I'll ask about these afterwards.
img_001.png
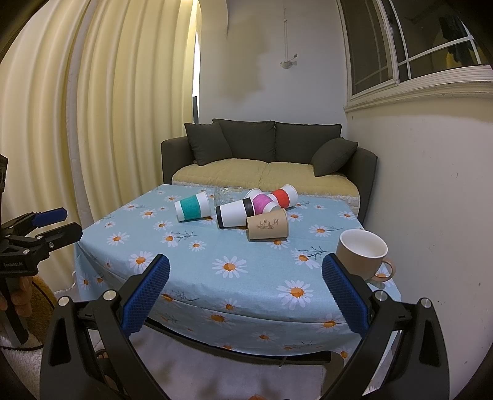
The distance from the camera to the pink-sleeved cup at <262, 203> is fifty centimetres.
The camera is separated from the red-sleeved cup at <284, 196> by fifty-six centimetres.
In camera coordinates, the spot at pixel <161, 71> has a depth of one hundred thirteen centimetres.
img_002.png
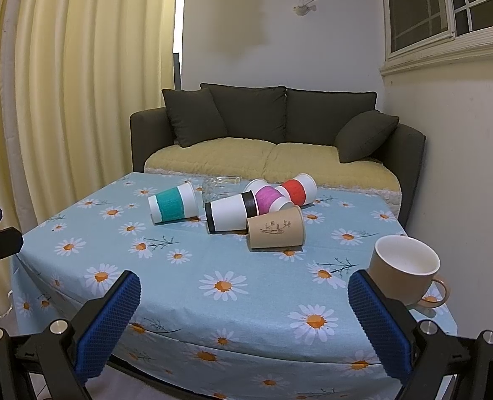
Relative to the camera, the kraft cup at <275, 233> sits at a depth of forty-one centimetres.
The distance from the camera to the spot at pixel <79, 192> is one hundred six centimetres.
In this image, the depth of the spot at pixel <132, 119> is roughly one hundred ten centimetres.
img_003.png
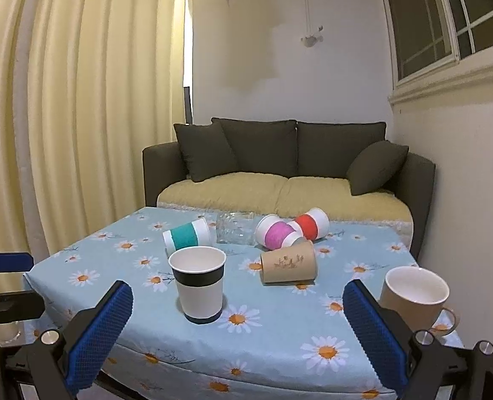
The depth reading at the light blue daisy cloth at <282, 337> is thirty centimetres.
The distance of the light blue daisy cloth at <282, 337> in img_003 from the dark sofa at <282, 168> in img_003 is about one hundred thirty centimetres.
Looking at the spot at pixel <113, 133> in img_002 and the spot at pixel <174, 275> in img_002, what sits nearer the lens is the spot at pixel <174, 275> in img_002.
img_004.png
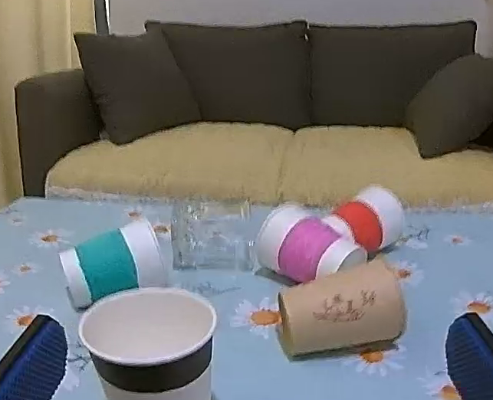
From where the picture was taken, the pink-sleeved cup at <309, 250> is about forty-four centimetres away.
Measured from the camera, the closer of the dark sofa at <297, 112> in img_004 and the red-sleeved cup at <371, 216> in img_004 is the red-sleeved cup.
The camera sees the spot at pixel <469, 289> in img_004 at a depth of forty-four centimetres.
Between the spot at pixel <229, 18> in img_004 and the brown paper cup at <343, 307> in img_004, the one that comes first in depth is the brown paper cup at <343, 307> in img_004.
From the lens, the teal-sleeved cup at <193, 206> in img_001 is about forty-nine centimetres away.
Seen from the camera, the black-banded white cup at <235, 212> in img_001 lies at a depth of forty-six centimetres.
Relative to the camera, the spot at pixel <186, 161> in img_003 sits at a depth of one hundred thirty-four centimetres.
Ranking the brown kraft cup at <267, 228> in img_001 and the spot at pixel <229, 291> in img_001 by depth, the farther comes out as the brown kraft cup at <267, 228> in img_001.
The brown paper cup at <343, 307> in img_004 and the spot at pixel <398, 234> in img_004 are twenty-one centimetres apart.
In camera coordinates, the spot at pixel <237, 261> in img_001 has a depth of thirty-six centimetres.
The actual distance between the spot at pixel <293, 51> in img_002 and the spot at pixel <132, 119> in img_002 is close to one hundred nine centimetres.
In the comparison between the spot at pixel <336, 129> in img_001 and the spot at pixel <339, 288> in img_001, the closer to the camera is the spot at pixel <339, 288> in img_001.
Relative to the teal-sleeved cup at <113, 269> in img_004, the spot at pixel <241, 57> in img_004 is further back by one hundred one centimetres.
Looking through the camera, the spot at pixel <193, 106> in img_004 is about one hundred forty-one centimetres away.
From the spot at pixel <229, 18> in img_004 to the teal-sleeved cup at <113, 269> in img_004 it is one hundred thirty-eight centimetres.
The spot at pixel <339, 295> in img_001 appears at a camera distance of eight centimetres.
